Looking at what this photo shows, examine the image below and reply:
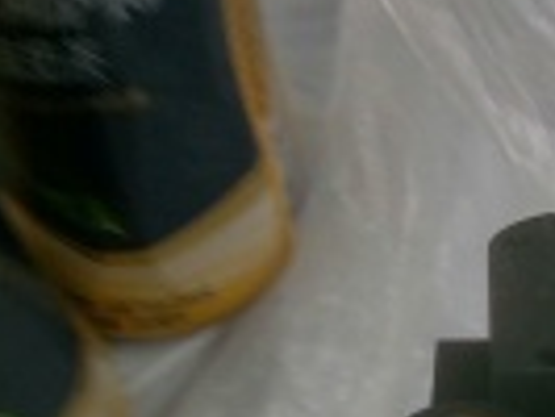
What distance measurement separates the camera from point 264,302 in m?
0.19

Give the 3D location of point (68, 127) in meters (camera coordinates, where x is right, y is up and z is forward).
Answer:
(-0.030, 0.012, 0.144)

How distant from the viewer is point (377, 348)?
177mm

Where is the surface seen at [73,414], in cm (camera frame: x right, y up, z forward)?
(-3.0, -3.1, 14.6)

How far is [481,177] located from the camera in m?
0.20

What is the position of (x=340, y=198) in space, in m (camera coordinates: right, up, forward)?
(0.014, 0.002, 0.201)

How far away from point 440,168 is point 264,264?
47 millimetres

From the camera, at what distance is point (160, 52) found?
0.454 feet

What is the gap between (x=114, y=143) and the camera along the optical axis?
0.15 m

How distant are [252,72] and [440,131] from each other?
63mm

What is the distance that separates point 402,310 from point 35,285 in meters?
0.07

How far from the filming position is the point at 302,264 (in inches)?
7.54

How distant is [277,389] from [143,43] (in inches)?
2.80

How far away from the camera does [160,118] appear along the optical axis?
0.15 meters

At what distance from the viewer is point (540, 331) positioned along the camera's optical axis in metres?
0.08

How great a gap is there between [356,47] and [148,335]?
89 mm

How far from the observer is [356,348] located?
0.582 feet
